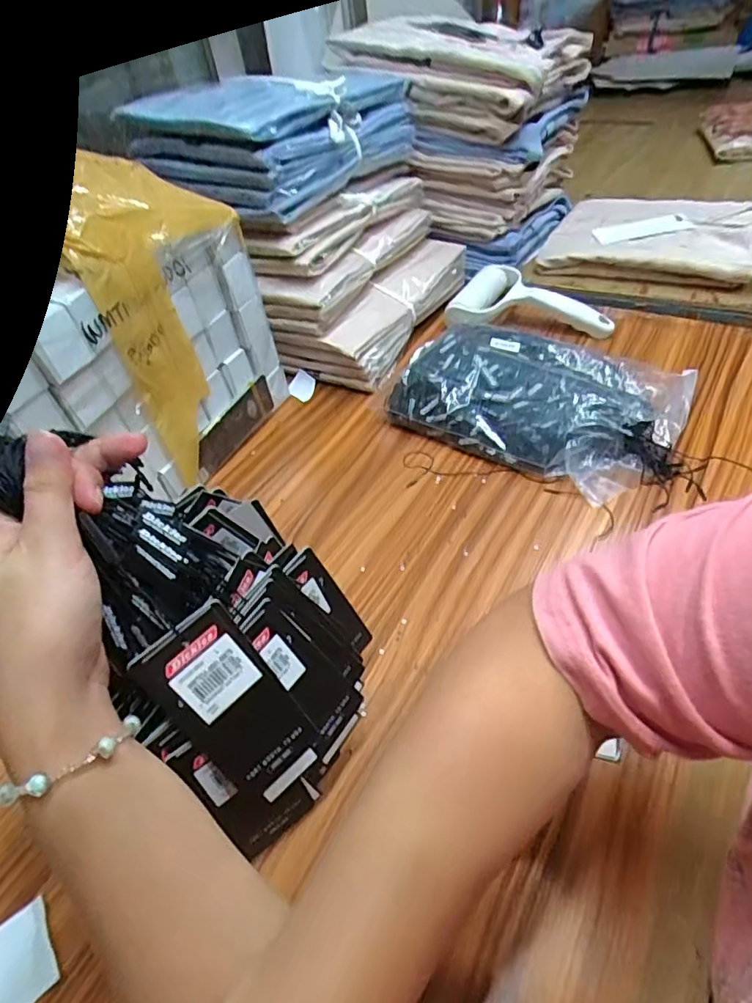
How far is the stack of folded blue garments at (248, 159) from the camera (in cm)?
63.9
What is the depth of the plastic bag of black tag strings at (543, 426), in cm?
56.5
